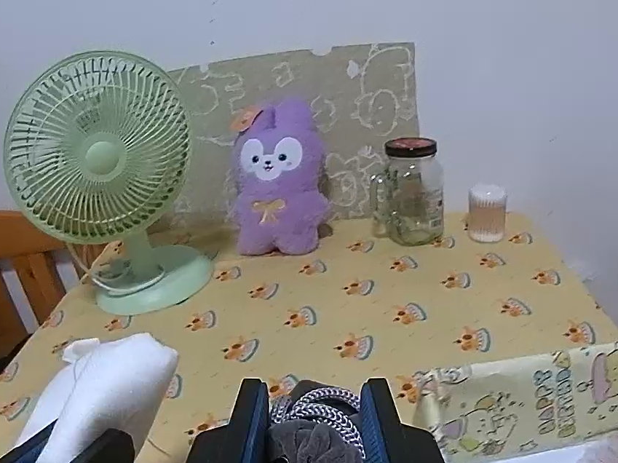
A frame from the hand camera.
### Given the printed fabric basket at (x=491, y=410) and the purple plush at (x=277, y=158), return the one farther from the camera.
The purple plush

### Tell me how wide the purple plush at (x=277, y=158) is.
Approximately 5 inches

